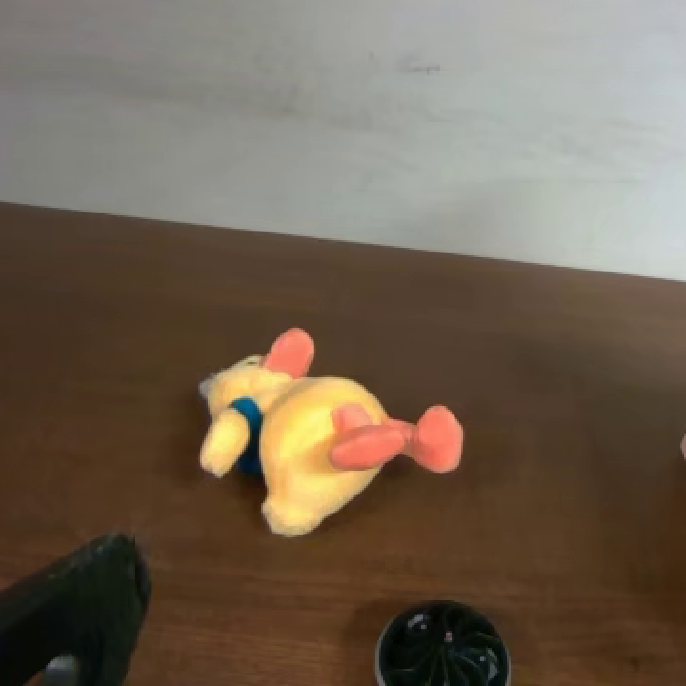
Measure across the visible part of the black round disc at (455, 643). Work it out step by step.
Physical size ≈ 4.9 cm
Edges: (378, 643), (502, 643)
Apparent size = 502 - 378 = 124 px
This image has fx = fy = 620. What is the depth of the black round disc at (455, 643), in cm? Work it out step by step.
Depth = focal length · physical size / apparent size = 620 · 4.9 / 124 = 24.5 cm
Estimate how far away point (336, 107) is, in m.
0.554
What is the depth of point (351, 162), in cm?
58.0
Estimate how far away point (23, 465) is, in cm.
32.4
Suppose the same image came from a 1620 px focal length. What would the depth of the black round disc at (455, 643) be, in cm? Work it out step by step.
Depth = focal length · physical size / apparent size = 1620 · 4.9 / 124 = 64.0 cm
